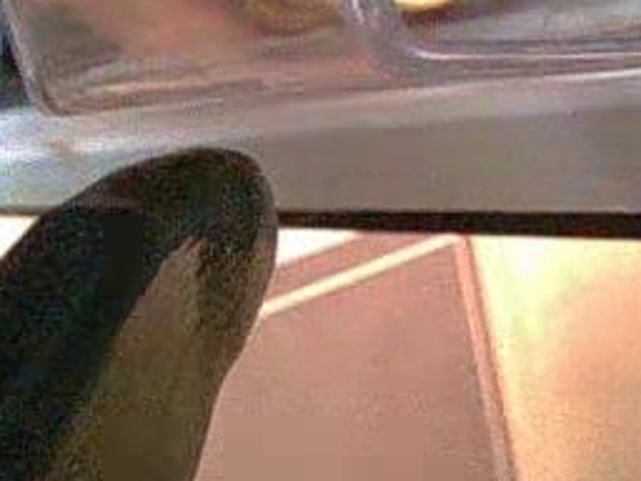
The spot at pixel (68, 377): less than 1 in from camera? nope
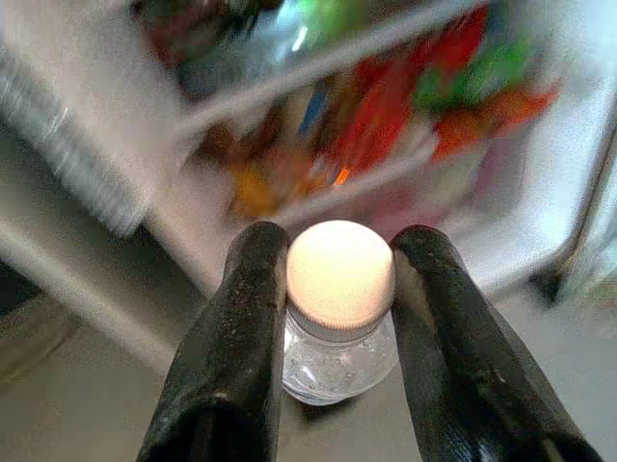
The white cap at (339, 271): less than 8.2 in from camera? yep
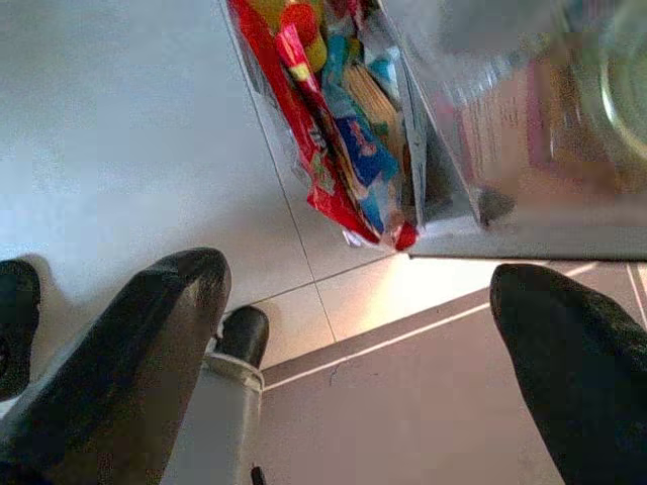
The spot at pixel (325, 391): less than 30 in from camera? yep
